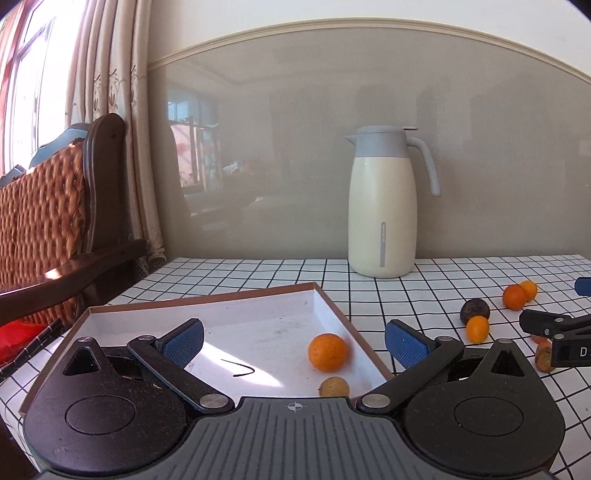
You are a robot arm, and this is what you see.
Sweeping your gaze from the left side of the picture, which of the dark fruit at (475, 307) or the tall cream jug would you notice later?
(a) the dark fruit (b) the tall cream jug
(a) the dark fruit

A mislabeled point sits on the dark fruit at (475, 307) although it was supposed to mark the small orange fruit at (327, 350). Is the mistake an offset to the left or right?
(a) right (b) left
(a) right

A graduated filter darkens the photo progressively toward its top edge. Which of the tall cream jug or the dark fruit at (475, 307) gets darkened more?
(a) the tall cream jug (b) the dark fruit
(a) the tall cream jug

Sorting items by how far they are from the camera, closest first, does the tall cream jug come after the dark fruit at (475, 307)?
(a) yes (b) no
(a) yes

